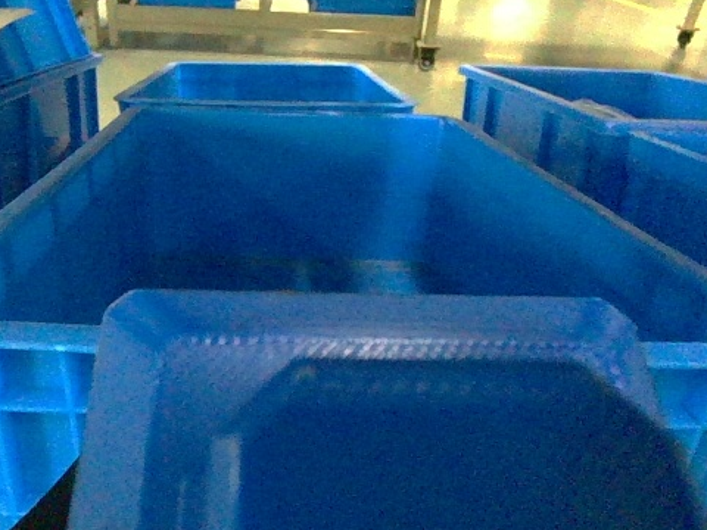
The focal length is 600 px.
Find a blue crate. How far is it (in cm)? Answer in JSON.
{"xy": [206, 86], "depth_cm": 98.5}
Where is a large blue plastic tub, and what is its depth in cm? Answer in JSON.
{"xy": [361, 436], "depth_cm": 7.6}
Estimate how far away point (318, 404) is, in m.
0.080
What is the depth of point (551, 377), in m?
0.087
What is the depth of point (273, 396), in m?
0.083
